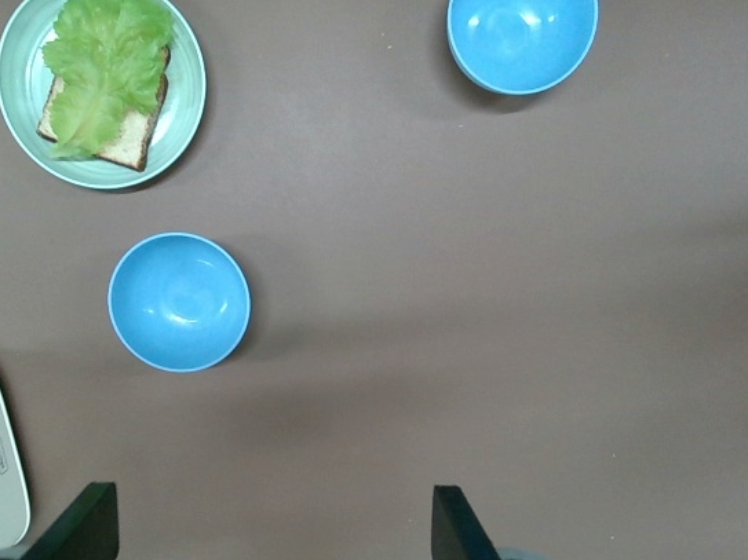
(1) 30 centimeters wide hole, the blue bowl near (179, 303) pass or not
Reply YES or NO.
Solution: YES.
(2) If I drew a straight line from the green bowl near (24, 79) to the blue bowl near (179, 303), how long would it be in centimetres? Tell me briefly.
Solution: That's roughly 26.5 centimeters.
